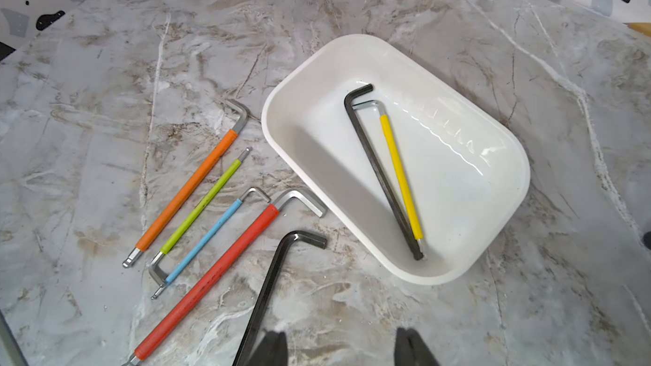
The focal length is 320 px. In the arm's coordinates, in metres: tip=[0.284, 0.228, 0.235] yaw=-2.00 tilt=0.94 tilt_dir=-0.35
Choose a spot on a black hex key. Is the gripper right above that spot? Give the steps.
Black hex key: at (380, 169)
Spot straight below the gripper: (370, 342)
Error right in the picture ≈ 0.017 m
Error up in the picture ≈ 0.157 m
Picture right, in the arm's axes = (cos(yaw), sin(yaw)) = (cos(-2.00), sin(-2.00)) = (-0.416, -0.909)
Picture up, in the arm's axes = (-sin(yaw), cos(yaw)) = (0.909, -0.416)
Move = error right × picture right + error up × picture up = 0.017 × (-0.416, -0.909) + 0.157 × (0.909, -0.416) = (0.136, -0.081) m
Target = tip + move = (0.284, 0.228) + (0.136, -0.081) = (0.420, 0.147) m
Distance to move = √(0.136² + (-0.081)²) = 0.158 m
Lined up (within 0.02 m)? 0.158 ≥ 0.02, so no
